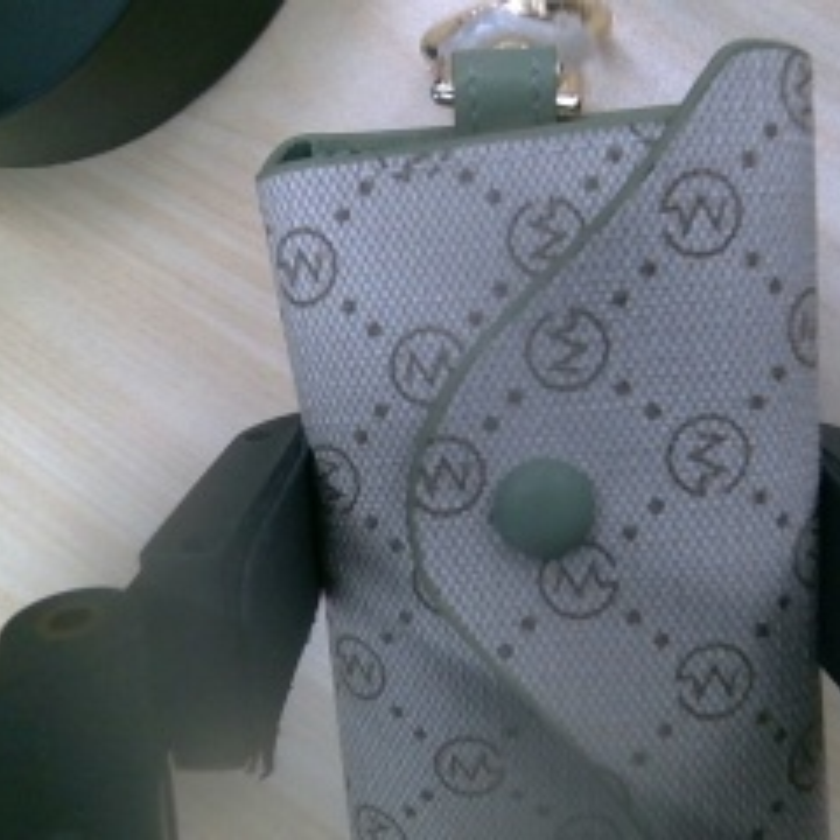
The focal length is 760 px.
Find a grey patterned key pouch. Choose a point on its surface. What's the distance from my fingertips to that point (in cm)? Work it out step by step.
Where the fingertips would meet: pixel (538, 463), depth ≈ 11.2 cm
Grey patterned key pouch: pixel (547, 278), depth ≈ 7.4 cm
Ahead = object depth − fingertip depth = 7.4 − 11.2 = -3.8 cm
Right of the fingertips ≈ -0.2 cm
Down from the fingertips ≈ -2.0 cm
Distance = √(ahead² + right² + down²) = √((-3.8)² + (-0.2)² + (-2.0)²) = 4.3 cm
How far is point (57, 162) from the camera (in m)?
0.149
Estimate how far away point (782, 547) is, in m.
0.078
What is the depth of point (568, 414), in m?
0.076
